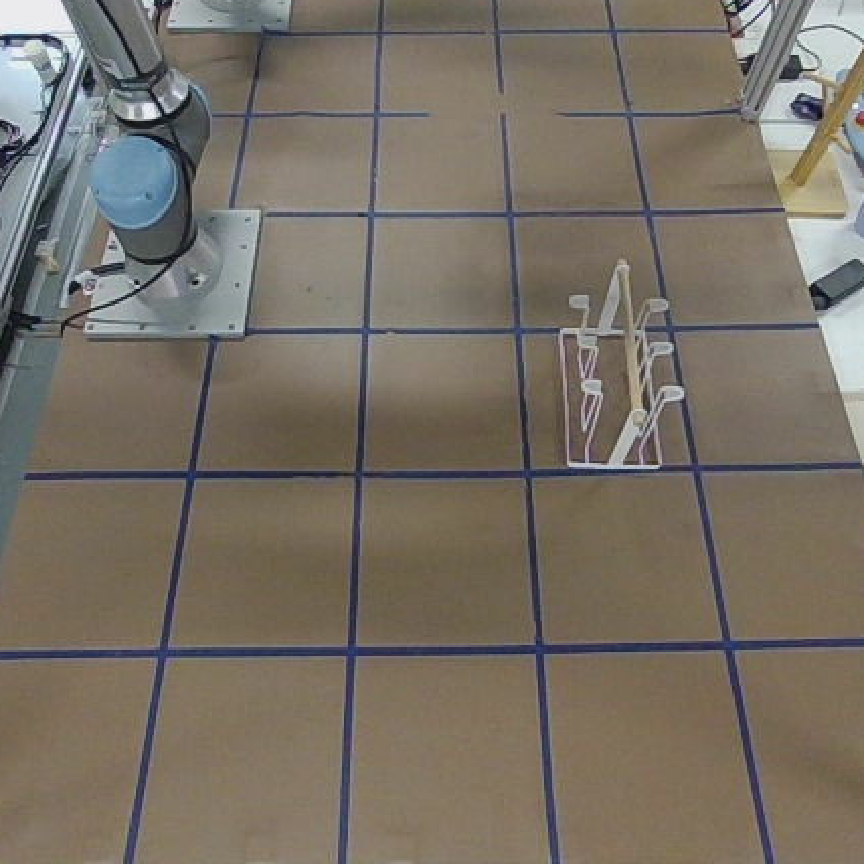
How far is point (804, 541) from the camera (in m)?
1.01
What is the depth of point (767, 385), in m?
1.12
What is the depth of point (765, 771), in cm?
87.5
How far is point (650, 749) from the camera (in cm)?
88.8
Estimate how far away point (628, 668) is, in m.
0.93
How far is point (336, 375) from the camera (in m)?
1.14
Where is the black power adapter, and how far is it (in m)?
(854, 274), 1.304 m
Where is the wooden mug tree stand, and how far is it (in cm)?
(810, 179), 140.7 cm
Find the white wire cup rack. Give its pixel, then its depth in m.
(614, 399), 1.115 m
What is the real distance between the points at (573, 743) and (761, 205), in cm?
93.0
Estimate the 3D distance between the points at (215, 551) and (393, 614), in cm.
25.7
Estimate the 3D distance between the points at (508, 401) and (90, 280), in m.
0.71
